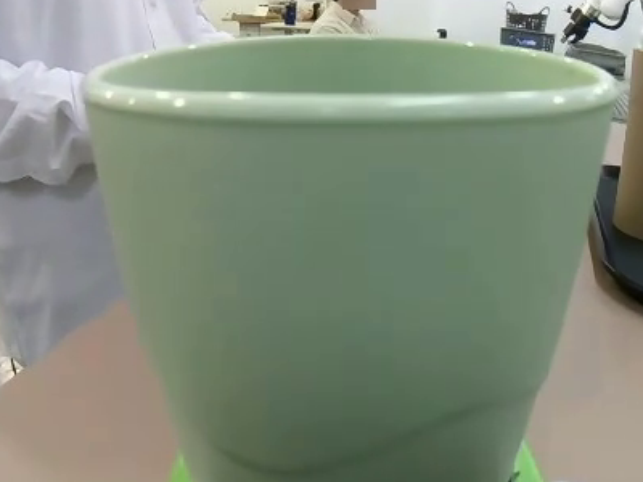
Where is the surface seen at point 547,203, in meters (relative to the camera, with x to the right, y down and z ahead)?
(0.025, -0.004, 0.062)

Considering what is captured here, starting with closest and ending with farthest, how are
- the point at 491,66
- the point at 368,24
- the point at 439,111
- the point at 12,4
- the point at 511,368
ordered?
1. the point at 439,111
2. the point at 511,368
3. the point at 491,66
4. the point at 12,4
5. the point at 368,24

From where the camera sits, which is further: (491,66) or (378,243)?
(491,66)

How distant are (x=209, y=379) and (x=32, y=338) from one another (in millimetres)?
599

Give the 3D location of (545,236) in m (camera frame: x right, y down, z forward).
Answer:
(0.026, -0.001, 0.064)

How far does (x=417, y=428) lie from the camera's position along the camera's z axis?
0.07 meters

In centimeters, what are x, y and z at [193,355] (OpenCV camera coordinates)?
(-1.6, 1.4, 7.2)

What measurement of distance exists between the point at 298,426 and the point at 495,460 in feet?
0.11

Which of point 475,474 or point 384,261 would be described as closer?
point 384,261

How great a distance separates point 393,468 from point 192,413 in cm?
2.9

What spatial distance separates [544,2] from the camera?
120.85 inches

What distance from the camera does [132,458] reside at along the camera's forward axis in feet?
0.73

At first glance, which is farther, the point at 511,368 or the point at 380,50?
the point at 380,50

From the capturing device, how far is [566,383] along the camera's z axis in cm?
27.9

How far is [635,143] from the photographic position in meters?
0.43

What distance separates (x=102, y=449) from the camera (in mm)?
227

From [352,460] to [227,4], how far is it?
16.722 ft

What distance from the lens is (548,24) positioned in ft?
9.93

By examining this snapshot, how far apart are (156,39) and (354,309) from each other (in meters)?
0.58

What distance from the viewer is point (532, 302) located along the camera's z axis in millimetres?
69

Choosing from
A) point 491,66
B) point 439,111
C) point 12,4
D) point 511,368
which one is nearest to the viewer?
point 439,111

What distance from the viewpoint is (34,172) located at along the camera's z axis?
48.5 cm
